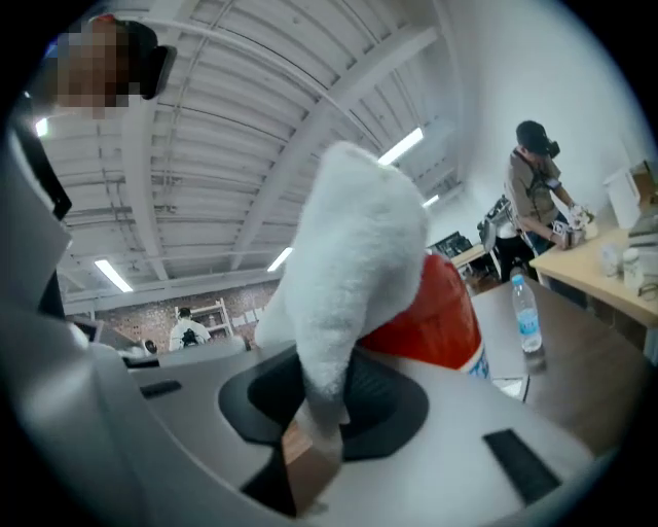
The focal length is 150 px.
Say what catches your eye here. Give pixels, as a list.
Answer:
- cloth (350, 248)
- red extinguisher (438, 319)
- person (536, 196)

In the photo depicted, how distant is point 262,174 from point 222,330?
3459 millimetres

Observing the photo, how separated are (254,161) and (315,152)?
0.85 metres

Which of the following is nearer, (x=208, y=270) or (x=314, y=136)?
(x=314, y=136)

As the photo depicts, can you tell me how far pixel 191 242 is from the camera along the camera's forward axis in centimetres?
241.6

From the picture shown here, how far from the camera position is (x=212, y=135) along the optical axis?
3.739 ft

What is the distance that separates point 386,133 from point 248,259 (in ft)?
13.63

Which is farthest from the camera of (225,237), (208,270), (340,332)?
(208,270)

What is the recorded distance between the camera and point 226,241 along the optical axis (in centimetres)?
295.2

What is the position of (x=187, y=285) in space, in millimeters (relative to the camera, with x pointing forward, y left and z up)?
(3044, 3510, -617)

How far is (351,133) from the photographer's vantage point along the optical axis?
1831 millimetres

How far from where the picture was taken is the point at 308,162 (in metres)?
2.08

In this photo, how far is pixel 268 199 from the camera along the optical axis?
207.1 cm

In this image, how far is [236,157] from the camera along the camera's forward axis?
153.8 centimetres

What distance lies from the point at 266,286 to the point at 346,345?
4.85 metres

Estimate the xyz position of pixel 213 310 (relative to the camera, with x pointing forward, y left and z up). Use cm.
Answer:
(297.4, 263.6, -113.0)

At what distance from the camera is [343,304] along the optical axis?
0.233 ft

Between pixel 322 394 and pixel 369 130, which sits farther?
pixel 369 130
